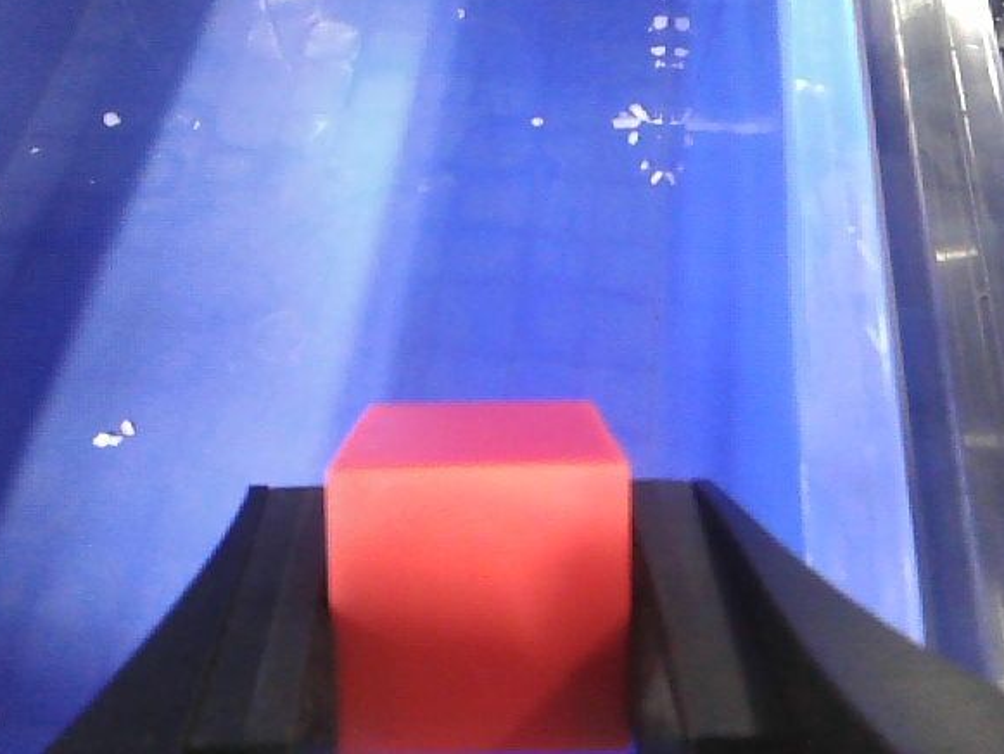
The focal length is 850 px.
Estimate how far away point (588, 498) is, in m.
0.094
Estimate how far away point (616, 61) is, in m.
0.438
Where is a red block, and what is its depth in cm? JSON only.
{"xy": [476, 516], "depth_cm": 9.4}
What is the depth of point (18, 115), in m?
0.422
